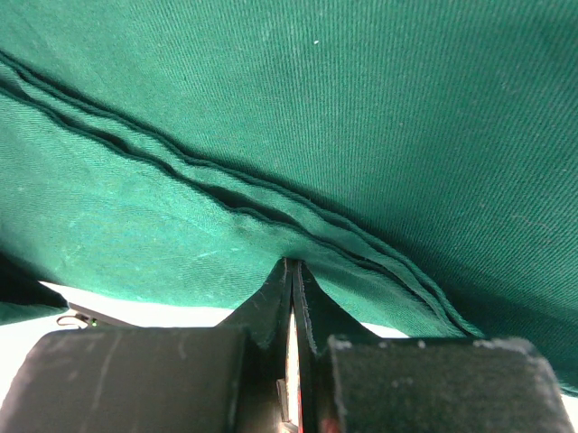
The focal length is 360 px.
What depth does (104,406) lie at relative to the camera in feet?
0.097

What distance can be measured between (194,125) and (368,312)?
9.1cm

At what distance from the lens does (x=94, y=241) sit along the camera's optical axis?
0.553ft

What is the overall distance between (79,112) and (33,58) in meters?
0.017

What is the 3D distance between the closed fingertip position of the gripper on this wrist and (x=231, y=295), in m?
0.038

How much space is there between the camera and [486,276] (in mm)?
100

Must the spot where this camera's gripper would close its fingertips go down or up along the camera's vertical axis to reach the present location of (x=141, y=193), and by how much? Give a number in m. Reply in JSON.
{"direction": "up", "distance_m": 0.028}

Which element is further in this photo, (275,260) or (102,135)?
(275,260)

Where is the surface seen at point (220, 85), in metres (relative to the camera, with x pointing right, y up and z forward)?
(-0.017, 0.031, 0.081)

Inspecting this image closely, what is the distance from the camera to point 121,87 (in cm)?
9.2

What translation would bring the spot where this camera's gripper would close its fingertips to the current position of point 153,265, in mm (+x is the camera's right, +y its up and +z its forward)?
(-67, -3, 20)

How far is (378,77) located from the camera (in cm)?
6.6

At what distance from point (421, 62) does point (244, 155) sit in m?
0.053

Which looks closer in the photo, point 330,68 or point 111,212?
point 330,68

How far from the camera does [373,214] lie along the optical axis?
98mm

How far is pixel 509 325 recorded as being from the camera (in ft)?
0.365

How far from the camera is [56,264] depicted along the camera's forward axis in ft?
0.646

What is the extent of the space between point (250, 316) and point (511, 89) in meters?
0.070

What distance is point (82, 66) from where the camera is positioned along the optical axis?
91mm

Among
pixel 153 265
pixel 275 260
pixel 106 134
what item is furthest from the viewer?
pixel 153 265

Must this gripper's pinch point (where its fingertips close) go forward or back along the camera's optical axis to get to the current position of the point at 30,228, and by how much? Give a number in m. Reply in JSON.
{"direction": "forward", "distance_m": 0.026}

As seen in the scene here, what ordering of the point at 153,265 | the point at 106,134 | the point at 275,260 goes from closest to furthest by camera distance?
the point at 106,134 → the point at 275,260 → the point at 153,265

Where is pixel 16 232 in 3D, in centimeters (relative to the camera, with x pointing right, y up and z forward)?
(-14.3, -0.5, 18.0)

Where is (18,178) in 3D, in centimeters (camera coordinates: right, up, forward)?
(-11.6, 1.8, 14.7)

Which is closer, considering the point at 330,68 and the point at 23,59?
the point at 330,68

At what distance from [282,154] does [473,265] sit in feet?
0.202

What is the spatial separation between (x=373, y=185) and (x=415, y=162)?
13 millimetres
